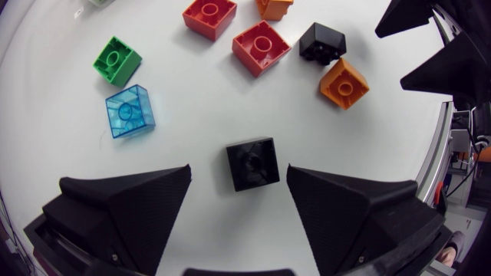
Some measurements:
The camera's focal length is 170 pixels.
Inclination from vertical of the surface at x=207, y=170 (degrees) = 90
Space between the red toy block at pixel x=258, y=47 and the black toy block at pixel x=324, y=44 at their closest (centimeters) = 1.4
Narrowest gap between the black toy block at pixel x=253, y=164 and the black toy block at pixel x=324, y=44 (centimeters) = 7.4
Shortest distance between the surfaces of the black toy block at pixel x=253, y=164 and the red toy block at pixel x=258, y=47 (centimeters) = 4.6
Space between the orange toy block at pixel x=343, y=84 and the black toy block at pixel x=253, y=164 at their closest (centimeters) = 6.0
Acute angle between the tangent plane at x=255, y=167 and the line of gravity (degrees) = 85
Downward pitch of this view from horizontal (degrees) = 82
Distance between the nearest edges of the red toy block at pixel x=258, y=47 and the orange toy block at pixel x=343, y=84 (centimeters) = 3.7
